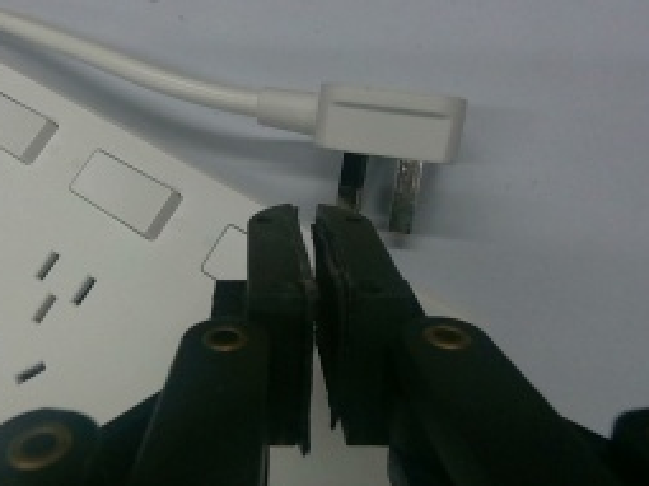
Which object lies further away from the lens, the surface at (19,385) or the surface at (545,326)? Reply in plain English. It's the surface at (545,326).
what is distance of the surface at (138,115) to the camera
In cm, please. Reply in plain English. About 17.2 cm.
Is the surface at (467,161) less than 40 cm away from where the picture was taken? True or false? True.
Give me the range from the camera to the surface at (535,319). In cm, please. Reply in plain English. 15.1 cm or so.
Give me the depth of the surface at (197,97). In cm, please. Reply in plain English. Depth: 15.1 cm.
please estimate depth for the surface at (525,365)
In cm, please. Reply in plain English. 14.8 cm, roughly.
